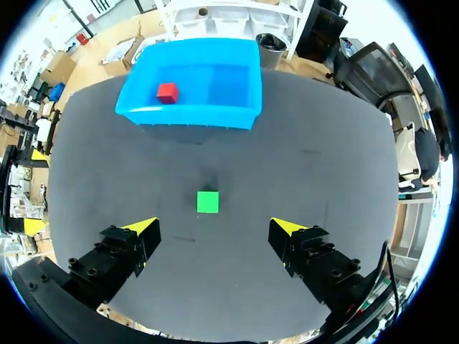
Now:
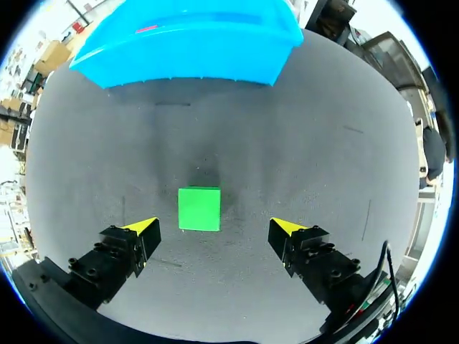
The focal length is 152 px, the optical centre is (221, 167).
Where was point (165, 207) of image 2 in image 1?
[187, 202]
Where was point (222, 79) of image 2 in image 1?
[219, 127]
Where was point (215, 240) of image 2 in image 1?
[215, 221]
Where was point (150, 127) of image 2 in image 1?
[176, 156]
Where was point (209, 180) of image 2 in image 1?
[212, 186]
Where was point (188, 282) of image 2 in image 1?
[198, 251]
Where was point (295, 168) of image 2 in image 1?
[261, 179]
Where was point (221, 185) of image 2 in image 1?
[219, 189]
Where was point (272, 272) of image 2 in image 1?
[251, 244]
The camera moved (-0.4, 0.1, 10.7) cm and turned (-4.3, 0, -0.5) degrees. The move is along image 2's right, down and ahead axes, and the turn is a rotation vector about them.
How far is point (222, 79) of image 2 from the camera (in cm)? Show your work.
Match in image 1: (219, 127)
Lens distortion: too large to triangulate
Estimated depth ~ 13.2 cm
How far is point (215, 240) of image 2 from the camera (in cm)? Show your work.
Match in image 1: (215, 221)
Lens distortion: too large to triangulate
Estimated depth ~ 12.2 cm
